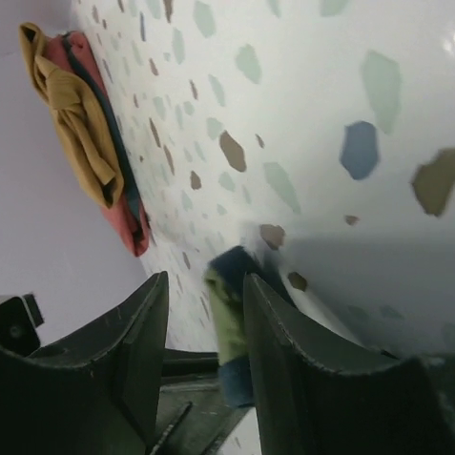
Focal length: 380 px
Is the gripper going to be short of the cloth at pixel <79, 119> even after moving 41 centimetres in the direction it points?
no
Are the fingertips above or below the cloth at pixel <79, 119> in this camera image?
below
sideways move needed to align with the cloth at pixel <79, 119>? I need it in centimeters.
left by 12.2 centimetres
